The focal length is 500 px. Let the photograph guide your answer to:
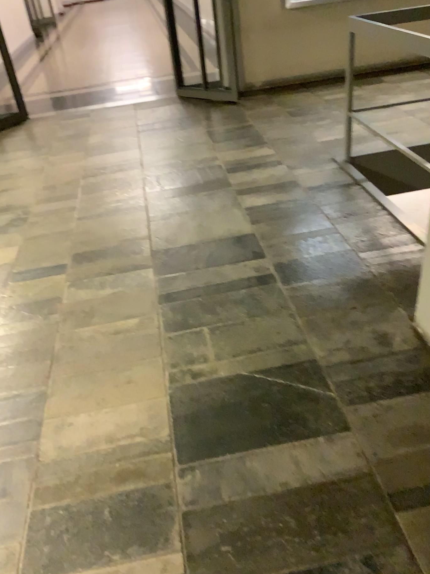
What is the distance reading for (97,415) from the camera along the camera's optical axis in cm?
182

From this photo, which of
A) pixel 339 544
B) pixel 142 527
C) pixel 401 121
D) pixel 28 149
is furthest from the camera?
pixel 28 149

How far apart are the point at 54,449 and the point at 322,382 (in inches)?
37.9

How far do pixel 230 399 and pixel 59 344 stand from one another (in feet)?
2.71

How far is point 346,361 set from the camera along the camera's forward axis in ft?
6.25

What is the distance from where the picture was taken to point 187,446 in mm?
1671

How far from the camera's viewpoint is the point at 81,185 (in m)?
3.66

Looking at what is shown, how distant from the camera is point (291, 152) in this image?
12.5 ft

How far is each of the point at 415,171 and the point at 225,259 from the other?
5.93 feet

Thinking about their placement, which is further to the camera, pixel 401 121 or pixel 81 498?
pixel 401 121

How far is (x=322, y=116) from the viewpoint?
4451 millimetres

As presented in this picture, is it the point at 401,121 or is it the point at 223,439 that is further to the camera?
the point at 401,121

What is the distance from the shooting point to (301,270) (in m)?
2.45

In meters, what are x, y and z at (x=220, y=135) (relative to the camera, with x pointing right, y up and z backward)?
(0.05, 1.30, -4.29)

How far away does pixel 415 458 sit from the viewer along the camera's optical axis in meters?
1.55

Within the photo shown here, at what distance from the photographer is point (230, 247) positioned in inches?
106

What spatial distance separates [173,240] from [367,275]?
1085mm

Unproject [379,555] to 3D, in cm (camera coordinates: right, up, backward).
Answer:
(42, -69, -131)

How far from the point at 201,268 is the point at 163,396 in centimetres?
86

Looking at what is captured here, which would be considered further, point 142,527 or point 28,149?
point 28,149

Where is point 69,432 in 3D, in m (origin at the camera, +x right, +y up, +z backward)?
(-0.51, -0.51, -1.78)

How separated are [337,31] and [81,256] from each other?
3.68 metres

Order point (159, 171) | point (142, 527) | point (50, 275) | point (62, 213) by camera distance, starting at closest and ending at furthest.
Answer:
point (142, 527) → point (50, 275) → point (62, 213) → point (159, 171)
